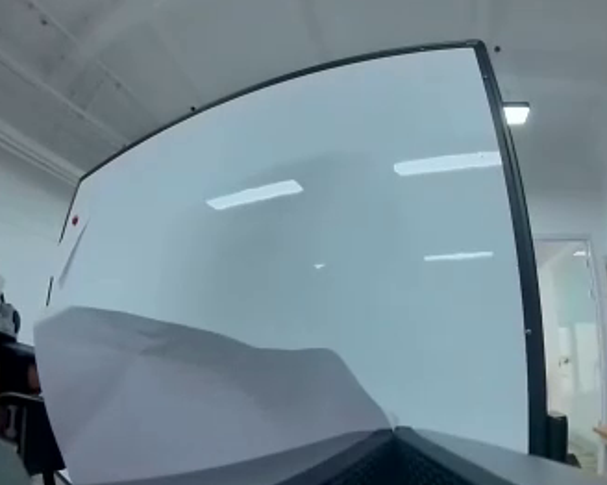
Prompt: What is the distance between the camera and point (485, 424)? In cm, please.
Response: 19.4 cm

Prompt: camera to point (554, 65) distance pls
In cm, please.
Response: 171.6 cm

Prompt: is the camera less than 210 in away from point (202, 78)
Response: Yes

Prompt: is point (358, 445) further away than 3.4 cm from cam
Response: Yes

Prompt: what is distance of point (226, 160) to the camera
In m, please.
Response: 0.500 m

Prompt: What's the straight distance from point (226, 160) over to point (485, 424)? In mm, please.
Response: 533 mm

